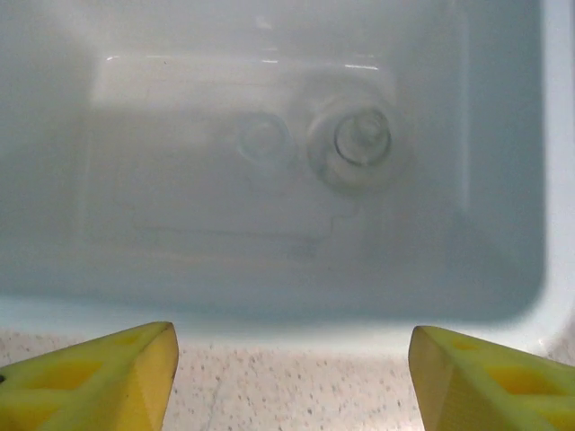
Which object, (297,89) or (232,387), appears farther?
(297,89)

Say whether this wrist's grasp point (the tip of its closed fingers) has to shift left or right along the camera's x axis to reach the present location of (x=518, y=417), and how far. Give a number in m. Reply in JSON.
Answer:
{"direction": "right", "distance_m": 0.034}

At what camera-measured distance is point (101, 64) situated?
1.064ft

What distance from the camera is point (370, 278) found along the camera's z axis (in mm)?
296

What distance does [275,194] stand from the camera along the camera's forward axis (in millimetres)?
305

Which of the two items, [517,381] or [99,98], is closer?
[517,381]

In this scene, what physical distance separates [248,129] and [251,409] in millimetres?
237

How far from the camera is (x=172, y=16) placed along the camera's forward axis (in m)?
0.273

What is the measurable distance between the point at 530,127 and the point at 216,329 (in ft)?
0.501

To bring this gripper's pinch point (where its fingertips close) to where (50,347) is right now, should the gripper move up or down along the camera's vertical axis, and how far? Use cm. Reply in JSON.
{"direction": "down", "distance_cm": 8.0}

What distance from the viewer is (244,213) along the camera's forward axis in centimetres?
30.4

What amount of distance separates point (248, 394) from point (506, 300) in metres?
0.222

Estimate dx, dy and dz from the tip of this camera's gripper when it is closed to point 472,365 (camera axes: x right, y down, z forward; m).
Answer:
(0.035, -0.005, -0.025)

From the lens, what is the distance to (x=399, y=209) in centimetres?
29.9

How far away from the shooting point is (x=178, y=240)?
30.3 centimetres

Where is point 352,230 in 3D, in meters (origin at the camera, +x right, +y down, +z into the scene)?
(0.056, 0.013, 0.300)

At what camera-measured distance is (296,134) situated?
0.310 meters

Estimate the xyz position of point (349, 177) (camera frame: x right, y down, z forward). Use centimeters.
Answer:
(4.9, -2.9, 27.3)

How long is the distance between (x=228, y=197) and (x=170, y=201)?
5.2 centimetres

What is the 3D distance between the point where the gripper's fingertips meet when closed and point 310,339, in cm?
3.6

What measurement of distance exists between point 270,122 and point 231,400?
0.240 metres

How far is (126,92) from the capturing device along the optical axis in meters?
0.320

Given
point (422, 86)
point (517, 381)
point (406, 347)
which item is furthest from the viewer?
point (422, 86)

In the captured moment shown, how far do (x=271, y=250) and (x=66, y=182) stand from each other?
0.642 ft

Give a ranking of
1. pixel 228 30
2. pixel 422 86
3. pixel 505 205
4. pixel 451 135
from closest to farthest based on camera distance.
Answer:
pixel 505 205
pixel 451 135
pixel 422 86
pixel 228 30

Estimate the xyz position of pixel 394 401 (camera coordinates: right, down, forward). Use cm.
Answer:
(8.8, 15.3, 28.4)
